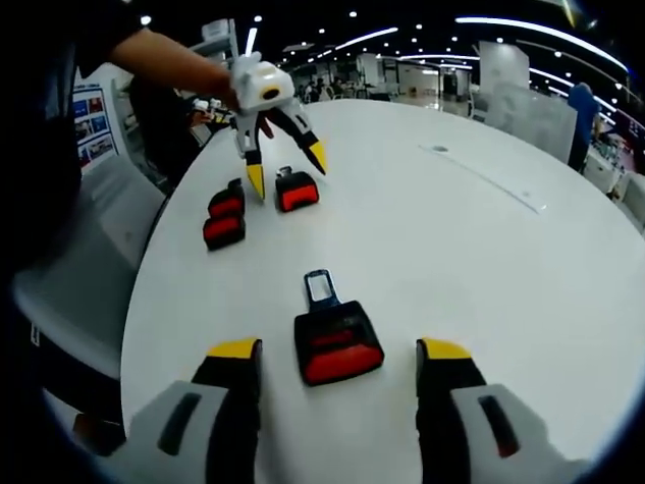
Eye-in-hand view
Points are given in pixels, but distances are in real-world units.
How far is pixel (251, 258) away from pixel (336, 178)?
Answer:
184mm.
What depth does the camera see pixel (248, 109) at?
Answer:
230mm.
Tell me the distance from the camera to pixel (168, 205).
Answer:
391mm.
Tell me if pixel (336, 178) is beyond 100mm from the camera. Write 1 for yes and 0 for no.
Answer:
1
